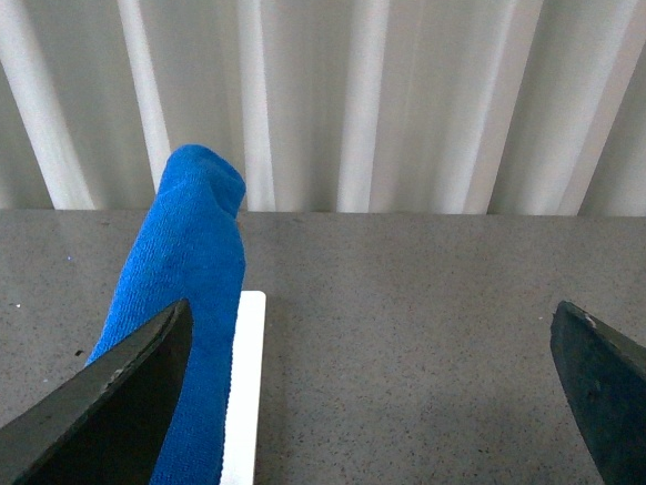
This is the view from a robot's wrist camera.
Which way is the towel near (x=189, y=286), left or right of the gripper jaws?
For the towel near (x=189, y=286), it's left.
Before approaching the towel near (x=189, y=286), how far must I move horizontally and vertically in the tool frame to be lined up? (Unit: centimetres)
Move the gripper 6.9 cm to the left and 5.1 cm down.
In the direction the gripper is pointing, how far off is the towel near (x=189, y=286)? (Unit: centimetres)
I'd say 7.7 cm.
